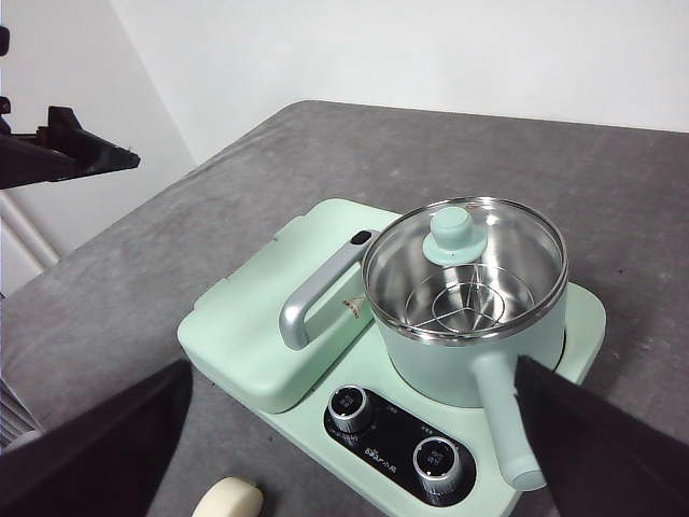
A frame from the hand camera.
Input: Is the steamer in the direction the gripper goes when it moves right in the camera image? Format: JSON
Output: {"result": "yes"}
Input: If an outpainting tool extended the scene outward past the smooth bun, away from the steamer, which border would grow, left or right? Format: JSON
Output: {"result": "left"}
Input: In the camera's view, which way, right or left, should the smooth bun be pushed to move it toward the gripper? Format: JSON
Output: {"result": "right"}
